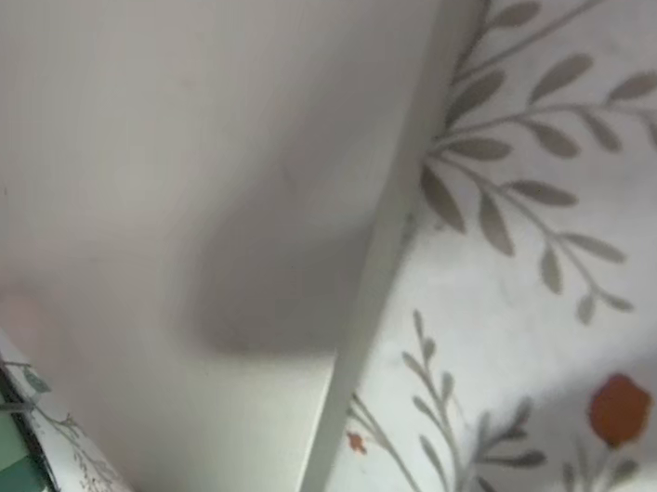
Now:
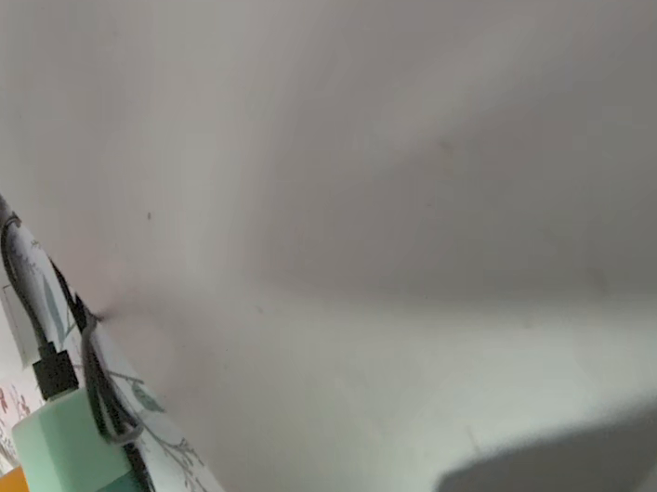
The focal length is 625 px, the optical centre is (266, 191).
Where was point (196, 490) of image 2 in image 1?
[83, 462]
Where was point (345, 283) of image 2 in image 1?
[151, 229]
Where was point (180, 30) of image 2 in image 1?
[8, 21]
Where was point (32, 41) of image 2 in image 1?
out of view
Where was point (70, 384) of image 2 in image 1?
out of view
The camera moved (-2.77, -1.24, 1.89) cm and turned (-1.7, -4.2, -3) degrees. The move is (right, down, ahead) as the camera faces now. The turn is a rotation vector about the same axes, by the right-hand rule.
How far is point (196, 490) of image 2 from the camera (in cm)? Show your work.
Match in image 1: (83, 462)
Lens distortion: small, but non-square pixels can throw off triangulation
Estimated depth ~ 19.6 cm
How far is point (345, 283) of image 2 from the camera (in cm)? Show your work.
Match in image 1: (151, 229)
Lens distortion: small
With the camera's turn undone = (151, 229) rotated by (1.7, 4.2, 3) degrees = (197, 205)
Parallax in x = 197 - 345 = -148 px
Pixels from centre = 197 - 266 = -69 px
Depth = (focal length * move right - pixels from centre * move ahead) / parallax = (625 * (-2.77) - (-69) * 1.89) / (-148) = (-1731.25 - (-130.41)) / (-148) = -1600.84 / (-148) = 10.8 cm
